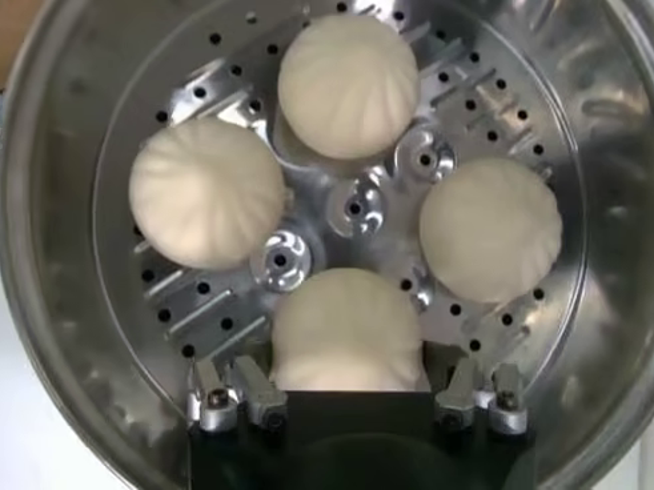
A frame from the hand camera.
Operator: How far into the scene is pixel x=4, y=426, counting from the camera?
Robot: Roughly 35.7 cm.
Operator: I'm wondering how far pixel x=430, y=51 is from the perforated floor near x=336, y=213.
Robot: Looks like 11.4 cm.
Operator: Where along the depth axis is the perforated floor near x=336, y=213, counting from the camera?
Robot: Estimated at 24.8 cm.
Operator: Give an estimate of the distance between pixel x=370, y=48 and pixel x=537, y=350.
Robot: Close to 18.8 cm.
